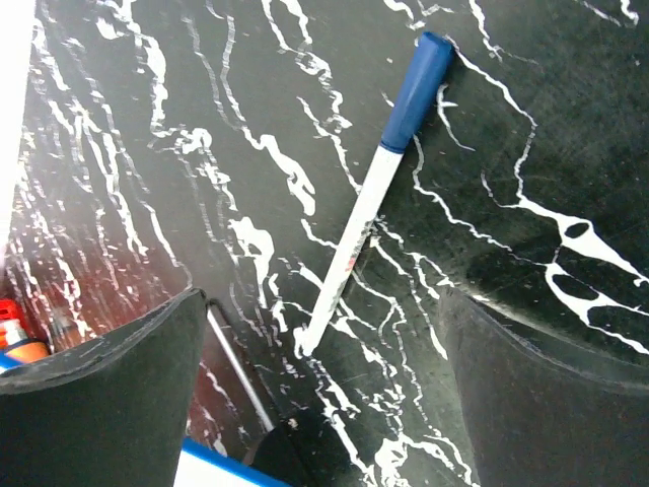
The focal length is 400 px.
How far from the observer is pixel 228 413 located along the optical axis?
0.301 metres

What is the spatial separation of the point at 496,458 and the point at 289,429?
0.599 feet

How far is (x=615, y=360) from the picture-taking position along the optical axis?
7.9 cm

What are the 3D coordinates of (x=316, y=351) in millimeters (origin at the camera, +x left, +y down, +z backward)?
(7, 59, -225)

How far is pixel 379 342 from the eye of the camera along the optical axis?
0.196 m

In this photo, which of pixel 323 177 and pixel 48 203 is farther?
pixel 48 203

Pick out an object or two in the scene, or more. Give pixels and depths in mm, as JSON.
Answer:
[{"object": "marker", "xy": [370, 194], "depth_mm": 174}]

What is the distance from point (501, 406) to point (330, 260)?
0.122 meters

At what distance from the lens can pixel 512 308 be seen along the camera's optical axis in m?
0.152

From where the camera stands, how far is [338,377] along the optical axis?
0.718 ft

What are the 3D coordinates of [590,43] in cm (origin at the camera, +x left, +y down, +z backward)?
(-8.1, -6.3, -12.1)

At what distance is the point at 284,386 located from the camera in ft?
0.823

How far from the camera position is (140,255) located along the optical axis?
34.3 cm

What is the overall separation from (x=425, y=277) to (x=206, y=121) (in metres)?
0.169

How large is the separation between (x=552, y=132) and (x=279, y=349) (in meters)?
0.186

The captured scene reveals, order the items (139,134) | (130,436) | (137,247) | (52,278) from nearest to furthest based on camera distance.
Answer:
(130,436), (139,134), (137,247), (52,278)

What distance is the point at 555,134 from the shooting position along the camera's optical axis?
13.1 cm

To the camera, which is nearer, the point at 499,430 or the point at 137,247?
the point at 499,430
